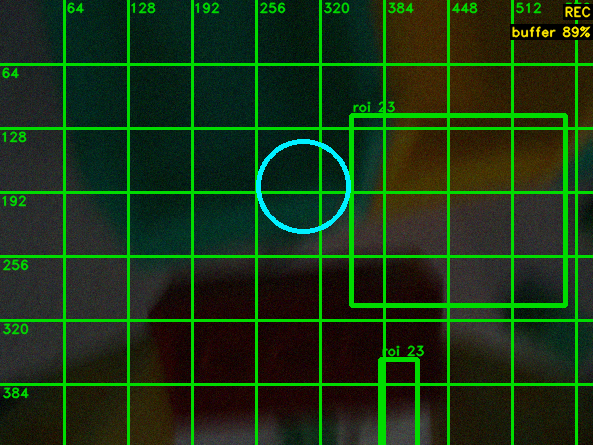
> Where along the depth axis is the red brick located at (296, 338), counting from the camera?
3.2 inches
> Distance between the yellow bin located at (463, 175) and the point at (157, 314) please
6.9 inches
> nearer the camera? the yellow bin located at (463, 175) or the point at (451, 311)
the yellow bin located at (463, 175)
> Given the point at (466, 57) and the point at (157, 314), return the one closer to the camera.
the point at (157, 314)
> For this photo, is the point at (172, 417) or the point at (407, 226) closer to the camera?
the point at (172, 417)
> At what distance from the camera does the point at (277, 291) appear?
3.1 inches
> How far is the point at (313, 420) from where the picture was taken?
8.0 inches
